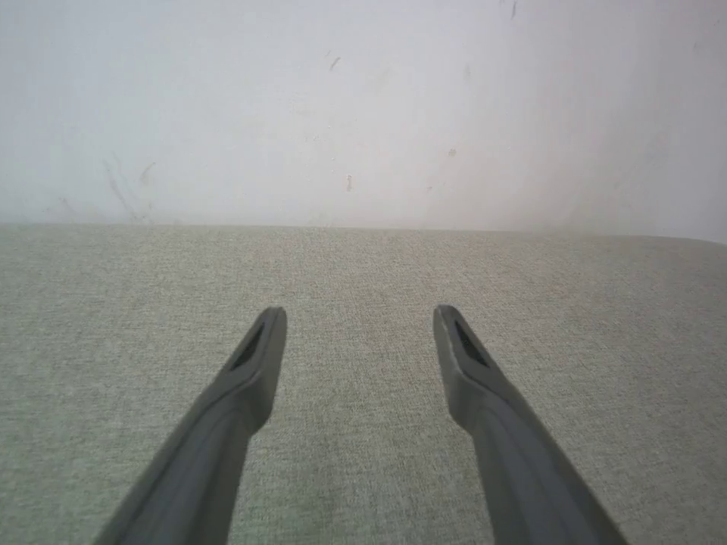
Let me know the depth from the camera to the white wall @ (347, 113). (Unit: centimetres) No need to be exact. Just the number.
41
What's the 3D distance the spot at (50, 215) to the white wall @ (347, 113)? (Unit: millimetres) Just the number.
364
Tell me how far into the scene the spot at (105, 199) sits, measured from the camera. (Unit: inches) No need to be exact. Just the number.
17
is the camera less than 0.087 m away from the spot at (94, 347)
no
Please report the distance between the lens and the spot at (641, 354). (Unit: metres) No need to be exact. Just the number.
0.23
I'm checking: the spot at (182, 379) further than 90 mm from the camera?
yes
